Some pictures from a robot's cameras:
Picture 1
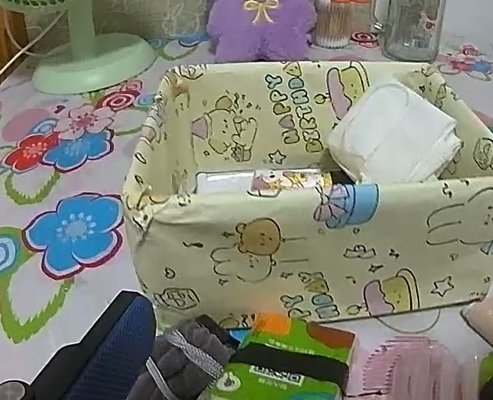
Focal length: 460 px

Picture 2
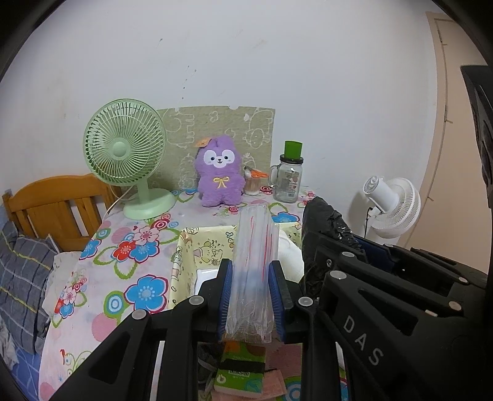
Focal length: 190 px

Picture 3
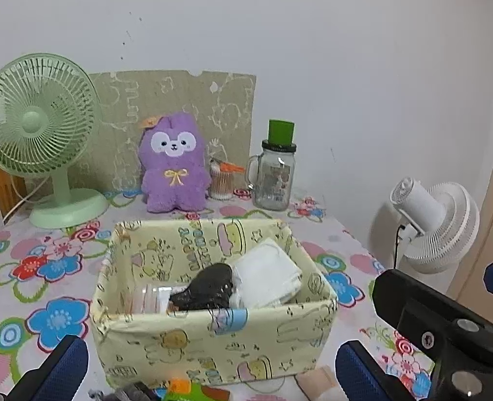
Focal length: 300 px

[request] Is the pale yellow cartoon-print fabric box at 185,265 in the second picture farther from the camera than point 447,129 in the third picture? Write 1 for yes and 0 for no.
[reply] 0
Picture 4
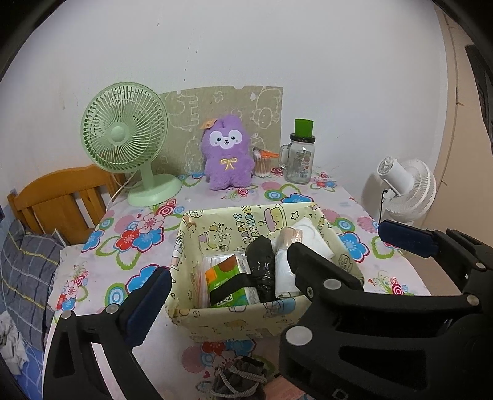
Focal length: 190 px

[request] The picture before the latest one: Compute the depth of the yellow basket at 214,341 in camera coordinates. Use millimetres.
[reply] 202 mm
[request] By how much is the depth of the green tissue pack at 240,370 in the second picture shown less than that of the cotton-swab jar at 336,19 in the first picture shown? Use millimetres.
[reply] 425 mm
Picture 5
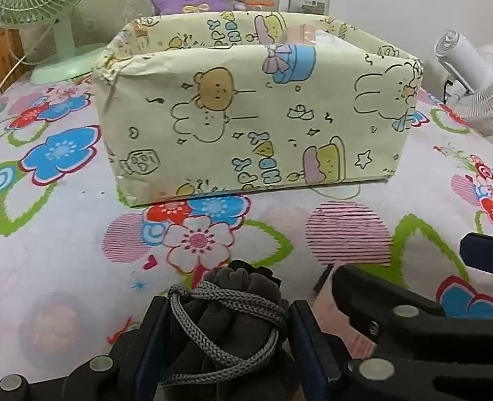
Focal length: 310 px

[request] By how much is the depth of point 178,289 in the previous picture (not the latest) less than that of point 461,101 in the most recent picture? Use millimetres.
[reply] 472 mm
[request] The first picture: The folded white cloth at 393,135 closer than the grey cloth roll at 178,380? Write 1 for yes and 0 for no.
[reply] 0
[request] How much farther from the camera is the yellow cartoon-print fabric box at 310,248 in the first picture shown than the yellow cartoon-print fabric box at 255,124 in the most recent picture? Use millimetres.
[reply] 43 mm
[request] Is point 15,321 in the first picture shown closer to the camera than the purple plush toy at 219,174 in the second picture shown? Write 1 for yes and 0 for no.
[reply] 1
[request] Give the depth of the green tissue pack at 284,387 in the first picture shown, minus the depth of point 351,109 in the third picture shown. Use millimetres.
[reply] -562 mm
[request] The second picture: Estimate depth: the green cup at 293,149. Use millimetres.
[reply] 505 mm
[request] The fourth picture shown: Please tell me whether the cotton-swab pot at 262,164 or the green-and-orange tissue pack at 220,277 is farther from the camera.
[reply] The cotton-swab pot
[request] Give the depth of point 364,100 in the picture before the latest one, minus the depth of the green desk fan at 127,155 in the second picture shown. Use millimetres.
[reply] 189 mm
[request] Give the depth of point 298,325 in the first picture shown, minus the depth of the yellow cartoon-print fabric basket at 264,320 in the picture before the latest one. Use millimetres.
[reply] 76 mm
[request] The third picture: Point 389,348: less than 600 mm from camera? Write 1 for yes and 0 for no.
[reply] 1
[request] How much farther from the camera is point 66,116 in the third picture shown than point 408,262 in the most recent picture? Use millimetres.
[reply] 222 mm
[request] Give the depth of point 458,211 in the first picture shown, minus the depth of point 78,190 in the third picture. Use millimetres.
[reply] -385 mm
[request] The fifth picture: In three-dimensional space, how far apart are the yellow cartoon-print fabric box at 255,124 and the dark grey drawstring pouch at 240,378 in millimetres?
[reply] 127 mm
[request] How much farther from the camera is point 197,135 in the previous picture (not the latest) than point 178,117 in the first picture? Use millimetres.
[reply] 234 mm
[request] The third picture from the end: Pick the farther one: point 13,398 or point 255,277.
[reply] Point 255,277
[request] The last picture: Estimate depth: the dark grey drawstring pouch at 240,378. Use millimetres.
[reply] 86 mm
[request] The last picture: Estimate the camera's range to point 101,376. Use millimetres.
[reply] 63 mm
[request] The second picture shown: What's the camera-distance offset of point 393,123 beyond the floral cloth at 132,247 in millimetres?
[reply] 267 mm
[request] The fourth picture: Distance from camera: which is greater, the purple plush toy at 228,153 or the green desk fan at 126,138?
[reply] The purple plush toy
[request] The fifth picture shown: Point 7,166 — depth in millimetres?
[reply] 236 mm
